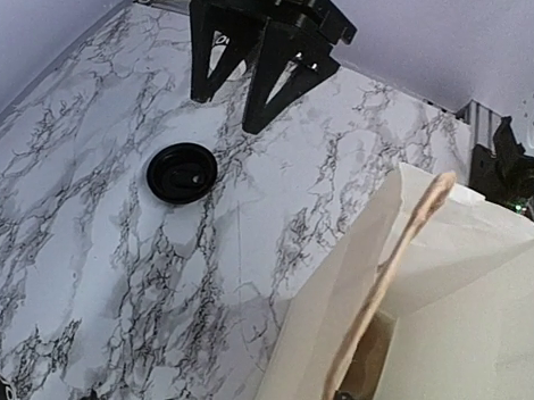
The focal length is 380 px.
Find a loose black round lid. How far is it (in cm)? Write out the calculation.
Position in the image: (181, 173)
Edge pixels: (148, 185), (216, 162)
Apparent span = sqrt((216 - 148)^2 + (185 - 162)^2) = 72 px
Actual span ≈ 9.0 cm
Distance = focal length * actual span / apparent span = 380 * 9.0 / 72 = 47.5 cm
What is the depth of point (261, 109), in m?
0.243
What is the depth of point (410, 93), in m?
0.657
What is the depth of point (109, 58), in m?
0.619
